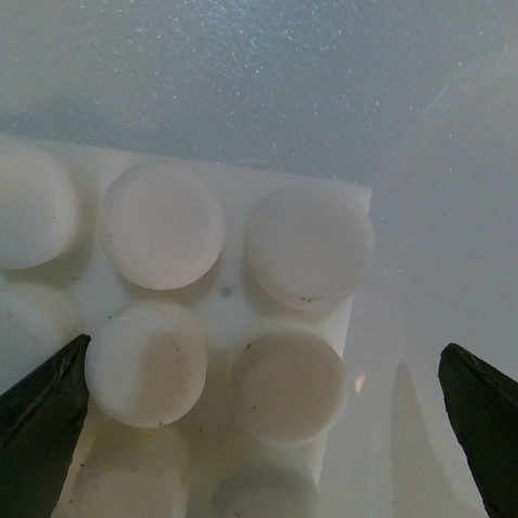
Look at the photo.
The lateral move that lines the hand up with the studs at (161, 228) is 21 mm to the left.
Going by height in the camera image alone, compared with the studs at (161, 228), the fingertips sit lower.
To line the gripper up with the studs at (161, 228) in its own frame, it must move 32 mm up.
